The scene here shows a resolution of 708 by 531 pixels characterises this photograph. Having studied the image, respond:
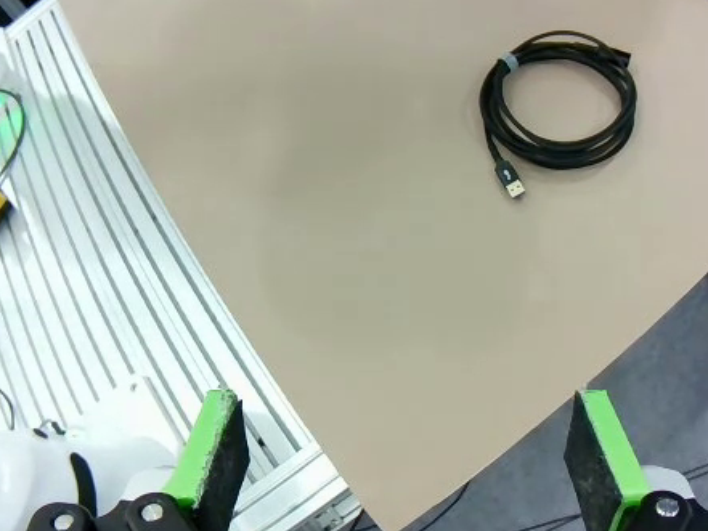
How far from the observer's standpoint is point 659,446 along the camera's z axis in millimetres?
1165

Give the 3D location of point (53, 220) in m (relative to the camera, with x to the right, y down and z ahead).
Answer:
(-0.428, -0.064, 0.757)

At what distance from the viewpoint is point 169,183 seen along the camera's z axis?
0.552 m

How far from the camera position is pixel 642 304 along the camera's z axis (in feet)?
1.386

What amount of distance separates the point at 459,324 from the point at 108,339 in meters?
0.449

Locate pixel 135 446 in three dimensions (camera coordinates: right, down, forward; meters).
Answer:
(-0.227, 0.186, 0.557)

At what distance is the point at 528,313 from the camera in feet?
1.442

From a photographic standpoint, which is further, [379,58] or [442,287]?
[379,58]

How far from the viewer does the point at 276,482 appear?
1.889 ft

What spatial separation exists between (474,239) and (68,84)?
739 mm

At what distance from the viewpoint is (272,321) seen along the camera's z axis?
480mm

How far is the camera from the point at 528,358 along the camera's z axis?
1.403 ft

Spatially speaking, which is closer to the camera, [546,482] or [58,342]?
[58,342]

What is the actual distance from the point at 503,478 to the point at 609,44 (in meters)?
1.007

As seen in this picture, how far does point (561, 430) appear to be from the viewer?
1235 millimetres

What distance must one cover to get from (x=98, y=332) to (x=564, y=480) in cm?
102.5

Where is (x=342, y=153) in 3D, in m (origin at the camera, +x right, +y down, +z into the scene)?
(-0.011, -0.101, 0.522)

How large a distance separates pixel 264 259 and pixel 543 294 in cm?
23.6

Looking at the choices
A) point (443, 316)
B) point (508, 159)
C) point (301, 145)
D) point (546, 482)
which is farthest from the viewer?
point (546, 482)

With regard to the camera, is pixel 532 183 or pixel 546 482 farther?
pixel 546 482

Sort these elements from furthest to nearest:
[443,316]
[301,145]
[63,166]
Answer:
[63,166] > [301,145] > [443,316]

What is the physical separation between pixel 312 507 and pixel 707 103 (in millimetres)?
559

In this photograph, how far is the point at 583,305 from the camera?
0.433m
